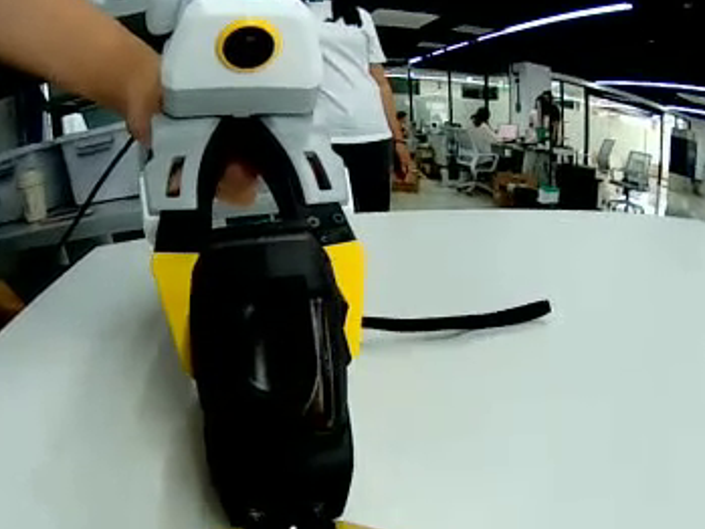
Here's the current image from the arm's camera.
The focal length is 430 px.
[request] How far is the point at 619,362 from where the picture was taken (cm)? A rough figure will do.
[reply] 21
[request] Could you check if the point at 582,269 is closer to the camera than 60 centimeters?
[reply] Yes
[request] From where this photo was taken, how far away is the point at 152,471 (cm)? A rough figure will do.
[reply] 14
[request] Which is the far one, the point at 639,227 or the point at 342,245?
[reply] point at 639,227
[request] Estimate, in the real 3D scene, the distance from the point at 518,95 to the point at 316,422. [cm] A rough figure will do.
[reply] 608
[request] camera to the point at 518,95 distance pls
[cm] A rough figure will do.
[reply] 522
[request] Need depth of the point at 316,422 from the camera. [cm] A rough figure will do.
[reply] 11
[request] How much distance lies between the point at 342,245 and the point at 582,269, point to point (cm)? A rough figure will do.
[reply] 28
